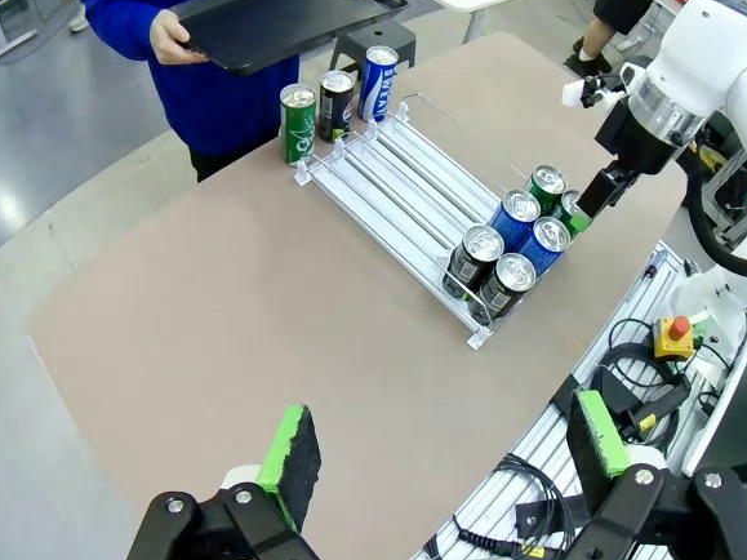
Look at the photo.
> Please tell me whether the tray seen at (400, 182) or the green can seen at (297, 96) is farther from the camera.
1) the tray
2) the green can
1
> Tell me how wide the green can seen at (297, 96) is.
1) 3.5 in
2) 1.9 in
2
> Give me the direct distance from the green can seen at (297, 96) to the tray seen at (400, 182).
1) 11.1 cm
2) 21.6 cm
2
